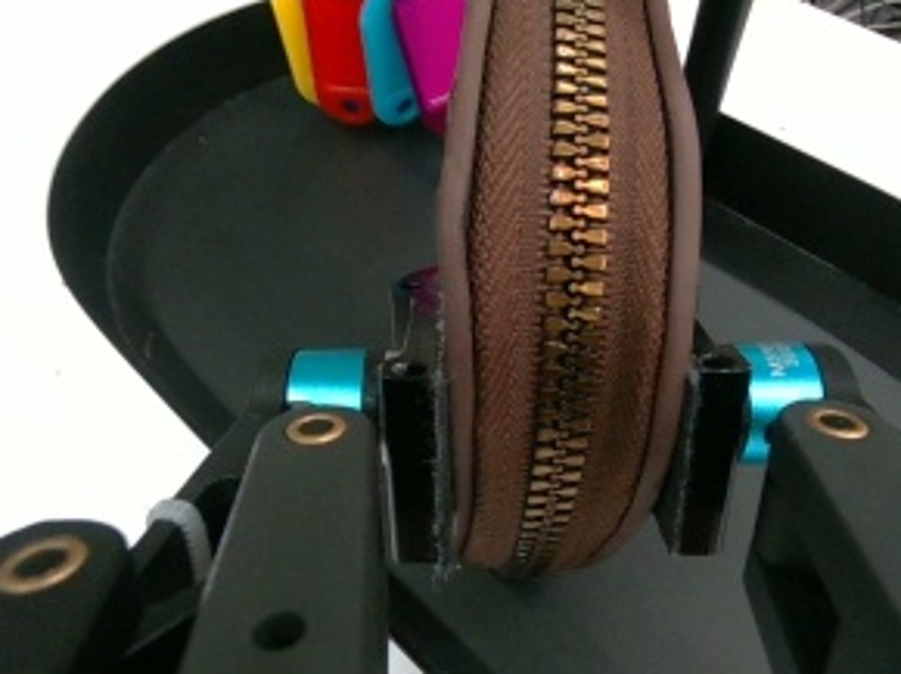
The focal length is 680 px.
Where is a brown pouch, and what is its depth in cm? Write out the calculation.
Position in the image: (570, 197)
Edge pixels: (442, 281), (694, 281)
Size in pixels = 694 − 442 = 252 px
True size ≈ 3.0 cm
Depth = focal length × true size / size in pixels = 680 × 3.0 / 252 = 8.1 cm
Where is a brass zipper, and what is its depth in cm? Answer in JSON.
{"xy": [579, 135], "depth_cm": 7.7}
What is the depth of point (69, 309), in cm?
19.7
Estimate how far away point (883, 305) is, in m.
0.183
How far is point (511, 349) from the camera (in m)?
0.081
